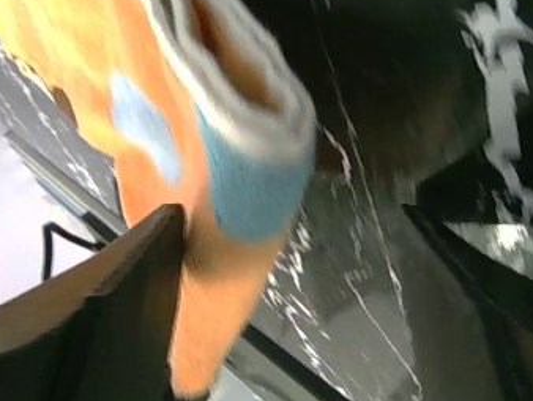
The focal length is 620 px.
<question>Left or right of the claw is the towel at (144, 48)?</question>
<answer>left</answer>
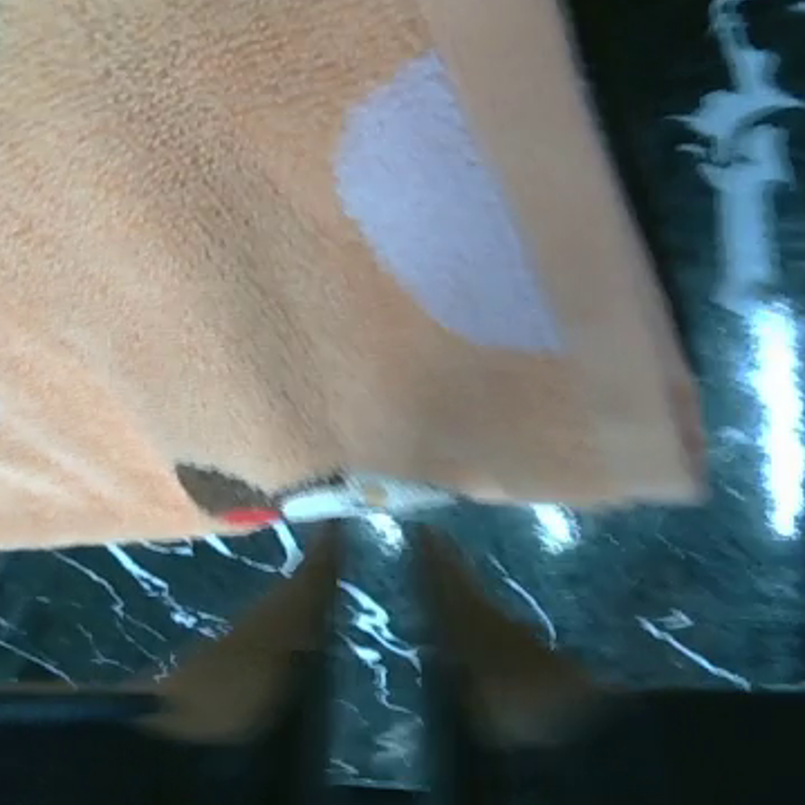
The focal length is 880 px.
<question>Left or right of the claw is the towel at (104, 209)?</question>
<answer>left</answer>
